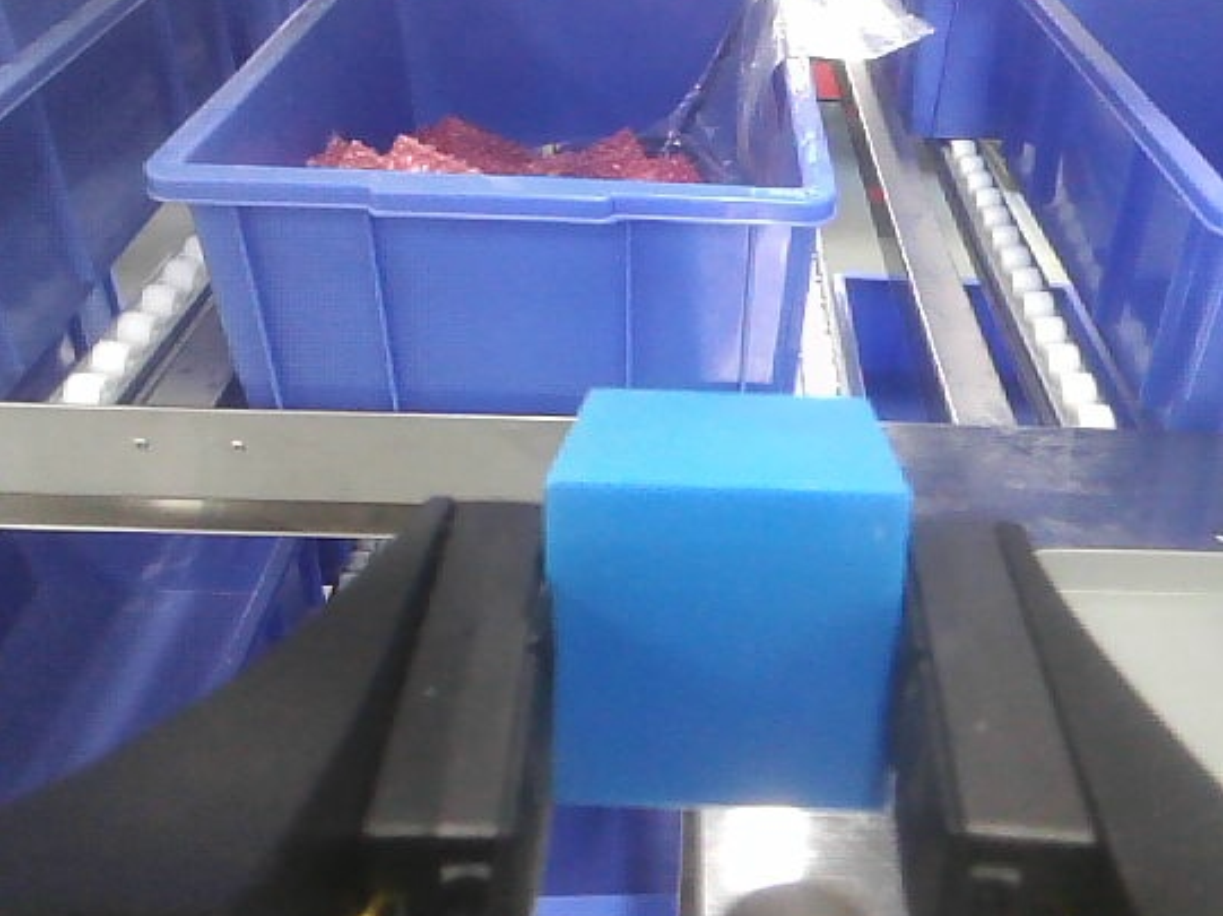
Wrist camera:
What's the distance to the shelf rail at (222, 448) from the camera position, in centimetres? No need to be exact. 65 centimetres
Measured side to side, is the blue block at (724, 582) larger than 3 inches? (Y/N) N
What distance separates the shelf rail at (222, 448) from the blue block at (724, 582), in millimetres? 616 millimetres
